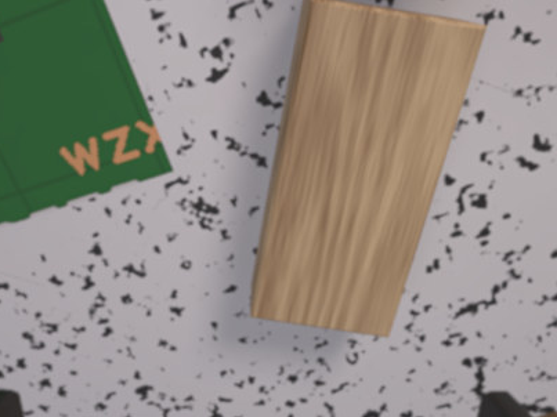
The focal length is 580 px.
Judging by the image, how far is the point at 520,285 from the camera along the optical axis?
24.0 cm

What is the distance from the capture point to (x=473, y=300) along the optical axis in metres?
0.24

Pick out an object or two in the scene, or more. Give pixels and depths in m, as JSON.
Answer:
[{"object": "block", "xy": [358, 160], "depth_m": 0.188}]

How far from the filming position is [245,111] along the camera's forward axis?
211 mm

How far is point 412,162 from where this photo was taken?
0.19 m

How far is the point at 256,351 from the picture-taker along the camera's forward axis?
9.83 inches

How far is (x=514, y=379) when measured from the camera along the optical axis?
25.8cm

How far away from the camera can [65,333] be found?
0.24m

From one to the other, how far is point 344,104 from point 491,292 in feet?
0.37

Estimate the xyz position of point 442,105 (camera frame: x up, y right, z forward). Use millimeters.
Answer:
(31, 50, 183)

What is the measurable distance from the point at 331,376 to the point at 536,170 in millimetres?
119

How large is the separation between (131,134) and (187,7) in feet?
0.16

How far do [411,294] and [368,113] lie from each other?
0.299 ft

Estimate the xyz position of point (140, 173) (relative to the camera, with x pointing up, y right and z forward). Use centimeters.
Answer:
(1.3, -5.3, 21.8)

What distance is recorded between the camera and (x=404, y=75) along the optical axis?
17.9cm
